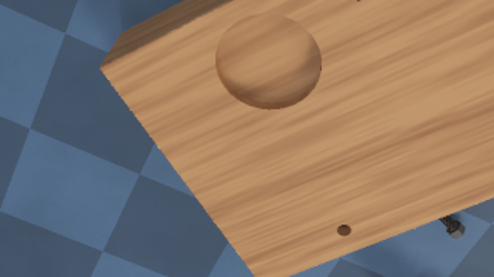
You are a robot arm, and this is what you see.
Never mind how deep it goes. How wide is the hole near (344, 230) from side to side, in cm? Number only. 0.7
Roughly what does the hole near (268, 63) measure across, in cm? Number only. 4.2
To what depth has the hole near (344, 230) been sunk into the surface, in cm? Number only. 0.6
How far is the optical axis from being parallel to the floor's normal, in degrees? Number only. 33
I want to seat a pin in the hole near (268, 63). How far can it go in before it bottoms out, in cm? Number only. 0.6
